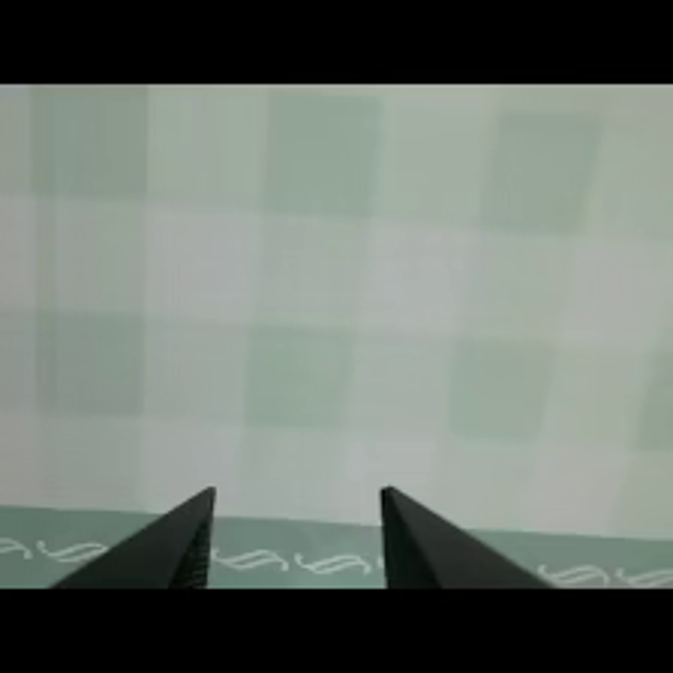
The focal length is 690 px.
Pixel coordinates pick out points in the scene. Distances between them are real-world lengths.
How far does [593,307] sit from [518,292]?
3.2 cm

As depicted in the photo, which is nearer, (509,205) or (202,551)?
(202,551)

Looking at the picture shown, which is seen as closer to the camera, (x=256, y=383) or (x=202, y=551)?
(x=202, y=551)

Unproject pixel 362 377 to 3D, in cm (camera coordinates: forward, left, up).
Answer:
(28.5, -2.9, -0.1)

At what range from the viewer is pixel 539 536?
0.311 meters

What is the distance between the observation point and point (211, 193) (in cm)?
26.0

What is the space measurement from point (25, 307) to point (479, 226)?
0.591ft

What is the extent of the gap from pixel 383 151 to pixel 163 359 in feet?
0.385

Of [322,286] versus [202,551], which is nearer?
[202,551]

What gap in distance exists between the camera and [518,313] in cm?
28.1

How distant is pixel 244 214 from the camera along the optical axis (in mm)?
263

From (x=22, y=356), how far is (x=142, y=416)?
5.3cm

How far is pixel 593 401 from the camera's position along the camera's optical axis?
29.3 cm

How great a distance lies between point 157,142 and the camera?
254 millimetres

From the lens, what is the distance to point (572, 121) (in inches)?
10.24

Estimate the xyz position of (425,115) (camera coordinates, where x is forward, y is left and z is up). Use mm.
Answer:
(256, -49, 96)

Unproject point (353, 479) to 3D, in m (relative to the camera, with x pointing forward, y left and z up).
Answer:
(0.298, -0.026, -0.046)

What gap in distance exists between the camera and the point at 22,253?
0.862 feet

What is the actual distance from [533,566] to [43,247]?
25.1 cm

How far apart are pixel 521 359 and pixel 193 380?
5.34 inches

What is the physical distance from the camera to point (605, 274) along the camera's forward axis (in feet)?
0.911
